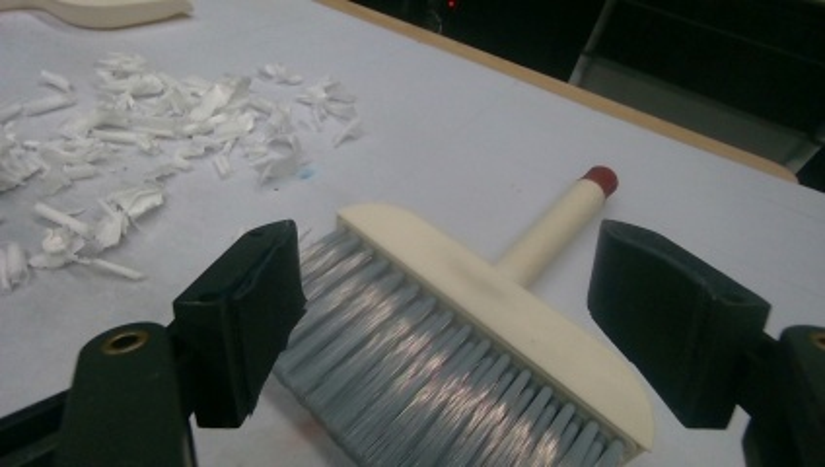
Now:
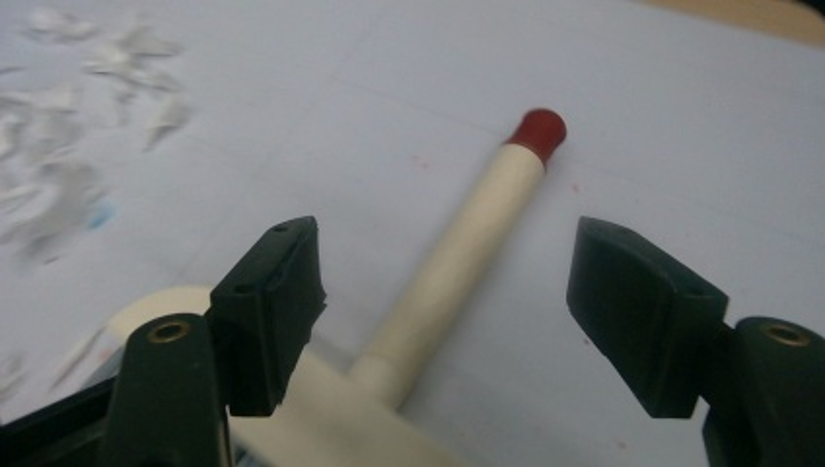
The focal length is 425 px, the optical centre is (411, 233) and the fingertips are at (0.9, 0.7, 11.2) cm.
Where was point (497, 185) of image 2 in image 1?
[574, 201]
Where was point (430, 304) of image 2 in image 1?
[523, 264]
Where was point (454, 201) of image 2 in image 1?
[540, 212]
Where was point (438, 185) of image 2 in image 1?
[529, 202]
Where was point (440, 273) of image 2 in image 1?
[529, 248]
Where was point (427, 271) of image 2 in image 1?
[524, 242]
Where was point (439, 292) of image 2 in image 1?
[527, 260]
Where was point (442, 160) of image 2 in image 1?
[531, 189]
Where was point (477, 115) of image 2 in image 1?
[554, 169]
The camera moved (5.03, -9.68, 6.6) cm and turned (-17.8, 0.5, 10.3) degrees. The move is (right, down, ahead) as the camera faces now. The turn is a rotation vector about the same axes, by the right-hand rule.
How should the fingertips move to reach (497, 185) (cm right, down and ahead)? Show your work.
In image 1: (574, 201)
Lens distortion: small
Corrected for the turn = (574, 201) rotated by (17.8, -0.5, -10.3) degrees = (562, 29)
Parallax in y = 29 − 185 = -156 px
Pixels from centre = 29 − 233 = -204 px
Depth = (focal length × move down − pixels from centre × move ahead) / parallax = (425 × (-9.68) − (-204) × 6.6) / (-156) = (-4114 − (-1346.4)) / (-156) = -2767.6 / (-156) = 17.7 cm
Right of the camera = (x − centre x) × depth / focal length = (497 − 411) × 17.7 / 425 = 3.6 cm
Down from the camera = (y − centre y) × depth / focal length = (185 − 233) × 17.7 / 425 = -2.0 cm
From the fingertips = (right, down, depth) − fingertips = (3.6, -2.0, 17.7) − (0.9, 0.7, 11.2) = (2.7, -2.7, 6.5) cm
Between the fingers? no
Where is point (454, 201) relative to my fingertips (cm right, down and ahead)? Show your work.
In image 1: (540, 212)
Lens distortion: small
Corrected for the turn = (540, 212) rotated by (17.8, -0.5, -10.3) degrees = (527, 49)
Parallax in y = 49 − 201 = -152 px
Pixels from centre = 49 − 233 = -184 px
Depth = (focal length × move down − pixels from centre × move ahead) / parallax = (425 × (-9.68) − (-184) × 6.6) / (-152) = (-4114 − (-1214.4)) / (-152) = -2899.6 / (-152) = 19.1 cm
Right of the camera = (x − centre x) × depth / focal length = (454 − 411) × 19.1 / 425 = 1.9 cm
Down from the camera = (y − centre y) × depth / focal length = (201 − 233) × 19.1 / 425 = -1.4 cm
From the fingertips = (right, down, depth) − fingertips = (1.9, -1.4, 19.1) − (0.9, 0.7, 11.2) = (1.0, -2.1, 7.9) cm
Between the fingers? no
